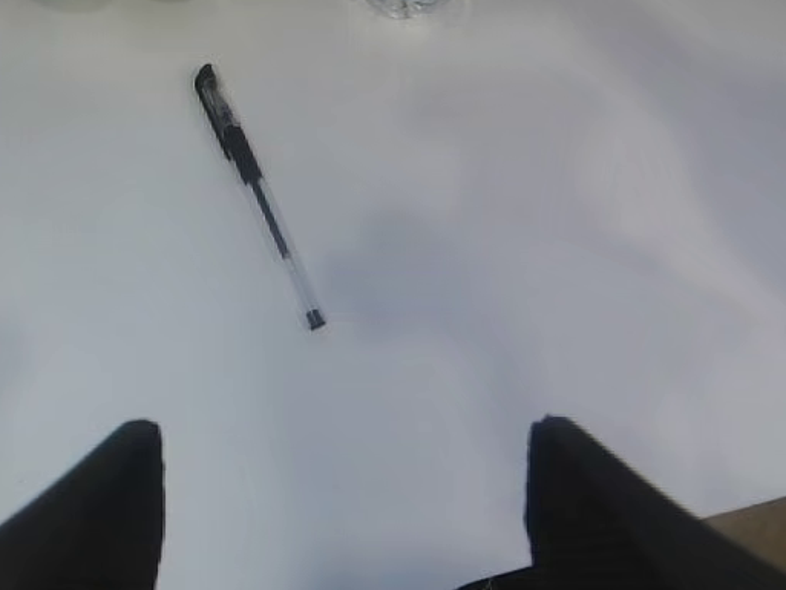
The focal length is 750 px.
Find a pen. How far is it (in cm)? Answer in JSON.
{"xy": [221, 118], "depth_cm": 39.1}
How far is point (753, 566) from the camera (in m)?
0.08
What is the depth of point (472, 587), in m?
0.36
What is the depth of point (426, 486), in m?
0.36
